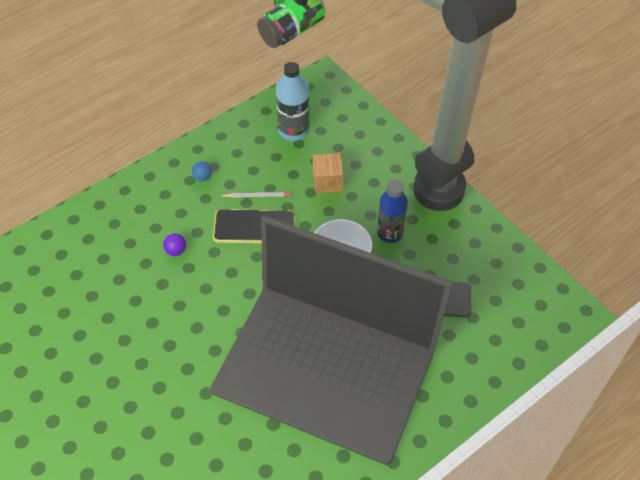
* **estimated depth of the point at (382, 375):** 4.8 feet.
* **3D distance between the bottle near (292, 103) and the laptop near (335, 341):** 1.6 feet.
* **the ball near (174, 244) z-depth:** 5.2 feet.
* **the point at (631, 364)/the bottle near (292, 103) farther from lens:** The point at (631, 364).
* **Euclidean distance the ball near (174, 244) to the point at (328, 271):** 1.0 feet.
